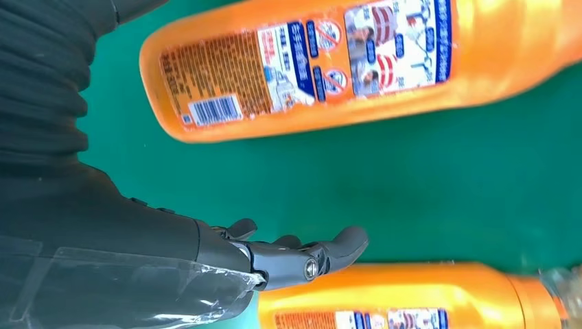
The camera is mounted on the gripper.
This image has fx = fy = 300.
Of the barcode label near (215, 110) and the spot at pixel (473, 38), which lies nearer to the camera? That would be the spot at pixel (473, 38).
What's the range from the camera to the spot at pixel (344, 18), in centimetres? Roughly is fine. Roughly 15 centimetres from the viewpoint.
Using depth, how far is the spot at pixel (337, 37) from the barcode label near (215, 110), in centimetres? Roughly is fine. ~8 centimetres
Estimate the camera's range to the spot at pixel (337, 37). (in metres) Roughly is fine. Its depth is about 0.16 metres.
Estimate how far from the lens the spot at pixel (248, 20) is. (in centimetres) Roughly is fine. It's 16 centimetres away.
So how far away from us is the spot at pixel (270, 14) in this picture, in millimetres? Maybe 160 millimetres.
